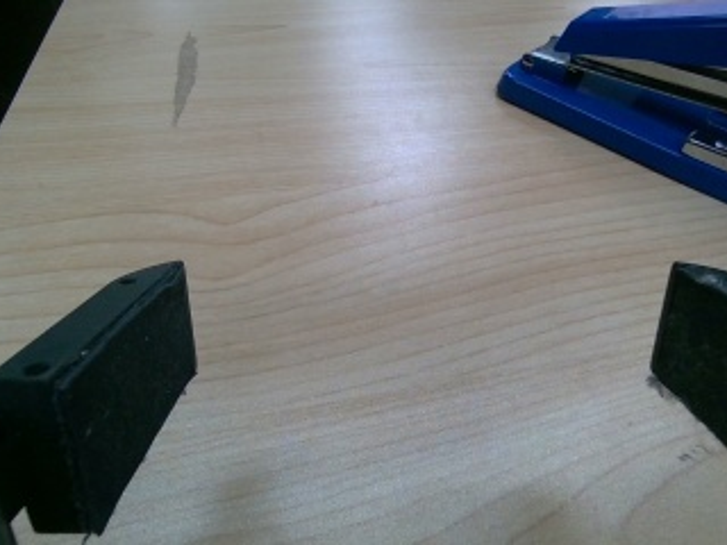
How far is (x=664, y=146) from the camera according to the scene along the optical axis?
7.47 inches

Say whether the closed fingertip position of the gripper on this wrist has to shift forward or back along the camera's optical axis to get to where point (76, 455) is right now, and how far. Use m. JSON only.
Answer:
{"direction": "back", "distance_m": 0.053}

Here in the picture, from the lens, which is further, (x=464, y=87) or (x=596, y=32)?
(x=464, y=87)

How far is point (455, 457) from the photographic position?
11.9 cm

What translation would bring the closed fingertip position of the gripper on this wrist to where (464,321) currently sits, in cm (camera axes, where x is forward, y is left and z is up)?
(3.2, -1.8, -0.7)

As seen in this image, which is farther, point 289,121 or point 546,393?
point 289,121

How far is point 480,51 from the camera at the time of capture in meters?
0.264

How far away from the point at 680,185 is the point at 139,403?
0.670 ft

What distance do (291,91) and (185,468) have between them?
0.570 ft

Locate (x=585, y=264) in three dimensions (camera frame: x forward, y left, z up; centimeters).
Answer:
(16.1, -7.3, 0.3)

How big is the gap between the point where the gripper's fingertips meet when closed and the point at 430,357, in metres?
0.030

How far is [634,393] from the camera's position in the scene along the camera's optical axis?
0.131m

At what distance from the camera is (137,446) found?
0.242 ft

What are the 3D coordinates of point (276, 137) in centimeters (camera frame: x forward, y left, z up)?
(20.5, 3.6, 5.6)

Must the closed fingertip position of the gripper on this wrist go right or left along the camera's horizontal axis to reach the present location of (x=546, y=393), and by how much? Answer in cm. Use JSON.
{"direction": "right", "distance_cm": 3.7}

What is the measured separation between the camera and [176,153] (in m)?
0.197

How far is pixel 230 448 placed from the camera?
4.70 inches

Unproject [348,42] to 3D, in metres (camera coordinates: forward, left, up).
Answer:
(0.267, 0.008, 0.125)

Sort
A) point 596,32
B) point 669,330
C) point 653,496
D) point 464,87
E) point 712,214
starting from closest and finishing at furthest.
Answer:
point 669,330, point 653,496, point 712,214, point 596,32, point 464,87

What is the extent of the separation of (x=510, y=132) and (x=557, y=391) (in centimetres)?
12.4

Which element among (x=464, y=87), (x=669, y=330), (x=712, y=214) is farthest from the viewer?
(x=464, y=87)

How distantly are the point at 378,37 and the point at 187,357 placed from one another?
235mm

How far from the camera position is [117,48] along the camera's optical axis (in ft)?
0.834

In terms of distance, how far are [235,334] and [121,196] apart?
0.078 m

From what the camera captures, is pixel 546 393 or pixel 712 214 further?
pixel 712 214

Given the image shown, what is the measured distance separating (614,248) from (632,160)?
0.057 meters

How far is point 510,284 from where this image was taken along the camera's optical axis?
155 mm
